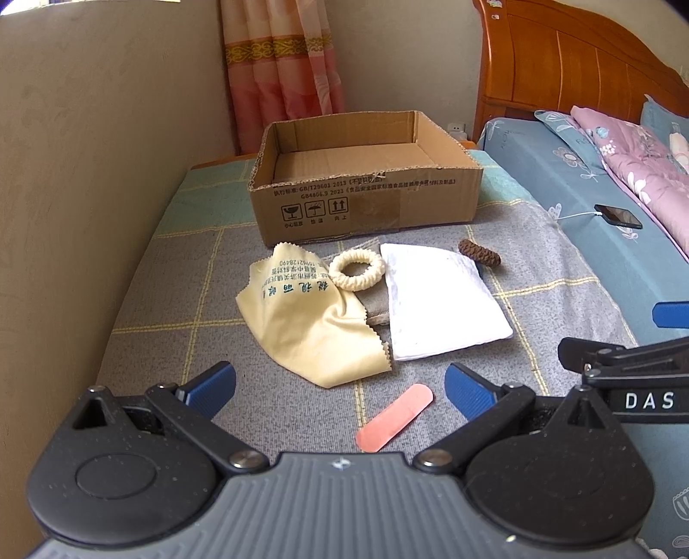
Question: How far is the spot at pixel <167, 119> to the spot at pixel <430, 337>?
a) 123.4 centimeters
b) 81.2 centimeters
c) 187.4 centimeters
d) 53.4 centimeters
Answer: d

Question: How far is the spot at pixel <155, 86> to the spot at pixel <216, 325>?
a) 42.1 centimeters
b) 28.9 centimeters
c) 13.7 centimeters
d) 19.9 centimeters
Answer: a

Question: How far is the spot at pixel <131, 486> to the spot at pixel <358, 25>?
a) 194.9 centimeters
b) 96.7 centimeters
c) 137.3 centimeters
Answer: c

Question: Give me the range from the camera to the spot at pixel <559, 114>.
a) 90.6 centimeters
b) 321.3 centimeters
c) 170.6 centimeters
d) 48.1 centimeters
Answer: a

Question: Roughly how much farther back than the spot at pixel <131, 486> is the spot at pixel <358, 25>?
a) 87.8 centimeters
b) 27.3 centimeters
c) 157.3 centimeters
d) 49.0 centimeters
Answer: a

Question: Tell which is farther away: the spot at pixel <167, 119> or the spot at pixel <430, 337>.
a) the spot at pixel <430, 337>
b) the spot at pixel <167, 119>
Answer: b

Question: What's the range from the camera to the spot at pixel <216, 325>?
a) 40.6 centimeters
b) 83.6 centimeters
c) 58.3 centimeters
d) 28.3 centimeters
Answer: d

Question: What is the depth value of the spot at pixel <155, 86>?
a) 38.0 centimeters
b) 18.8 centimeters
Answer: a

